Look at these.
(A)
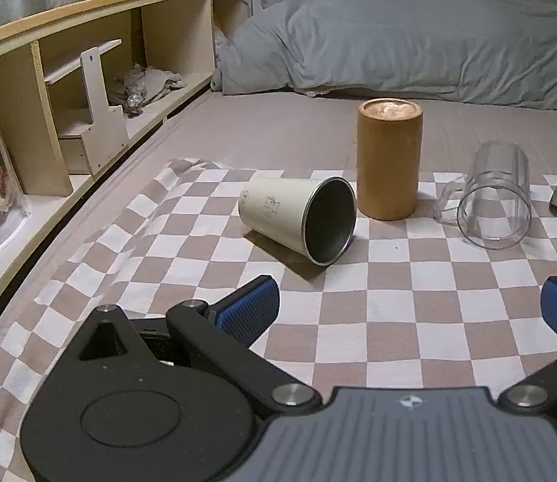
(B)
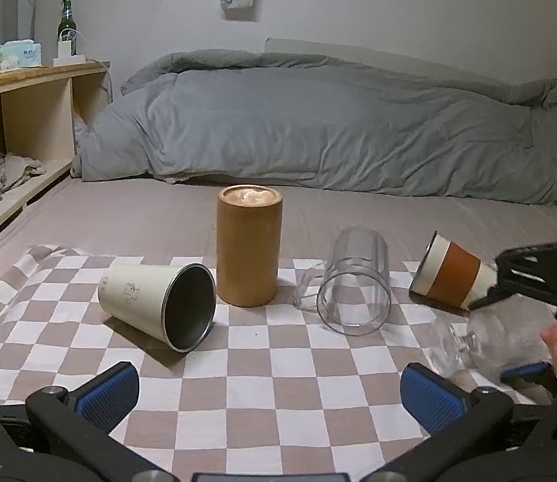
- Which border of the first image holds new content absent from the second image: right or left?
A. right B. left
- B
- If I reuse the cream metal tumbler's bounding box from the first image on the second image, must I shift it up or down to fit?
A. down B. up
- A
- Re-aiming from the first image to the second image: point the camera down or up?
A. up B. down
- A
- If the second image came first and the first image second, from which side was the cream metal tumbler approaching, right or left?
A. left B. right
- A
